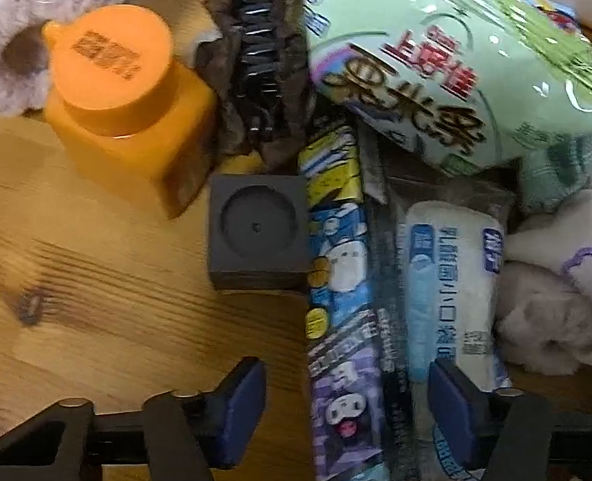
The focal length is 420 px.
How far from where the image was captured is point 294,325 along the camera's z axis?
159 mm

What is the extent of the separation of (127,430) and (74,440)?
13 mm

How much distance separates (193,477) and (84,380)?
0.324ft

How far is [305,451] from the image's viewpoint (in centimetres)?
14.9

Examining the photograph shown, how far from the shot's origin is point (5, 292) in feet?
0.465

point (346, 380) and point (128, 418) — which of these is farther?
point (346, 380)

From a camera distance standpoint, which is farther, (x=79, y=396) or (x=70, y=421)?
(x=79, y=396)

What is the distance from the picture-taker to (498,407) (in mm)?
88

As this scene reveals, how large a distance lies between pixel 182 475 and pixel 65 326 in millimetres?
105

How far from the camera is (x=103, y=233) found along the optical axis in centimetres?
15.8

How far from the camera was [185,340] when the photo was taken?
0.508 ft

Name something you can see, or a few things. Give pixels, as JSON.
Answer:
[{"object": "long cartoon-printed packet", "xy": [342, 318]}, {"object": "black cube", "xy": [256, 225]}, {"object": "green snack bag", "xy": [438, 49]}, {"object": "orange bottle", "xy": [122, 98]}, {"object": "white bread packet", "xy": [453, 270]}]

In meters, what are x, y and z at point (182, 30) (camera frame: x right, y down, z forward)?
(-0.055, -0.098, 0.178)

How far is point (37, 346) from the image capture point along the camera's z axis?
140 millimetres

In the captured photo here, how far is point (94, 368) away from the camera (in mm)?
144

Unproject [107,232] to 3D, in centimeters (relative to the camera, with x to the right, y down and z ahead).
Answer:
(-7.6, -0.4, 15.9)

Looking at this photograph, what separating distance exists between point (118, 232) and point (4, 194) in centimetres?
5.8
